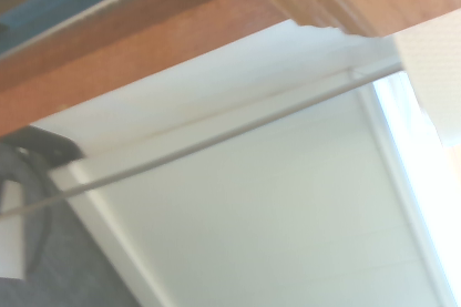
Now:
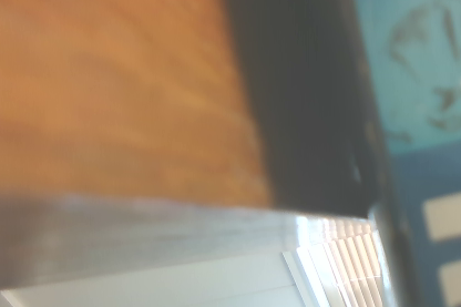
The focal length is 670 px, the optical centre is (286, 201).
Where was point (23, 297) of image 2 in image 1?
out of view
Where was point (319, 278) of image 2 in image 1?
out of view
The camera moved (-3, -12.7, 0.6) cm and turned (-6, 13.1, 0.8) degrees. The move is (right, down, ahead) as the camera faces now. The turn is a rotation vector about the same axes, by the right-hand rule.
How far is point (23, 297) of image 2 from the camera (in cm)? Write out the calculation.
In image 1: out of view, so can't triangulate
Depth by eye ≈ 163.6 cm
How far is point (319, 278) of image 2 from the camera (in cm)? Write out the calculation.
In image 1: out of view, so can't triangulate
Depth by eye ≈ 164.9 cm
